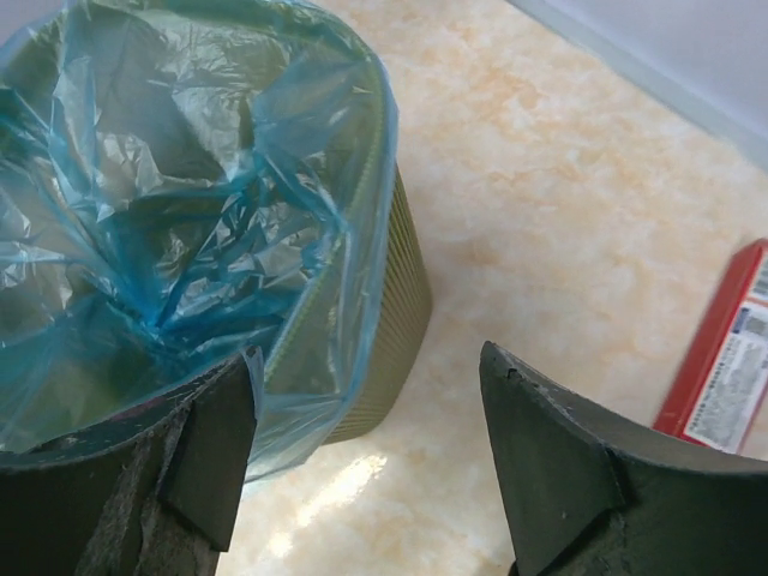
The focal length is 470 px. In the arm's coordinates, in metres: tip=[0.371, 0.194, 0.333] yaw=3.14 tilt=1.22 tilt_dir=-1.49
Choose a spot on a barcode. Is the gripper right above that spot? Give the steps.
Barcode: at (761, 285)
Going straight down, the gripper lands at: (451, 424)
Error right in the picture ≈ 0.258 m
Error up in the picture ≈ 0.100 m
Picture right, in the arm's axes = (cos(yaw), sin(yaw)) = (cos(3.14), sin(3.14)) = (-1.000, 0.002)
Picture up, in the arm's axes = (-sin(yaw), cos(yaw)) = (-0.002, -1.000)
Move = error right · picture right + error up · picture up = 0.258 · (-1.000, 0.002) + 0.100 · (-0.002, -1.000) = (-0.258, -0.099) m
Target = tip + move = (0.371, 0.194) + (-0.258, -0.099) = (0.113, 0.095) m
Length of the move = √((-0.258)² + (-0.099)²) = 0.276 m
Lined up (within 0.02 m)? 0.276 ≥ 0.02, so no
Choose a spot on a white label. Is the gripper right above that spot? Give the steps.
White label: at (732, 393)
Going straight down, the gripper lands at: (451, 424)
Error right in the picture ≈ 0.218 m
Error up in the picture ≈ 0.015 m
Picture right, in the arm's axes = (cos(yaw), sin(yaw)) = (cos(3.14), sin(3.14)) = (-1.000, 0.002)
Picture up, in the arm's axes = (-sin(yaw), cos(yaw)) = (-0.002, -1.000)
Move = error right · picture right + error up · picture up = 0.218 · (-1.000, 0.002) + 0.015 · (-0.002, -1.000) = (-0.218, -0.015) m
Target = tip + move = (0.371, 0.194) + (-0.218, -0.015) = (0.153, 0.179) m
Length of the move = √((-0.218)² + (-0.015)²) = 0.219 m
Lined up (within 0.02 m)? 0.219 ≥ 0.02, so no
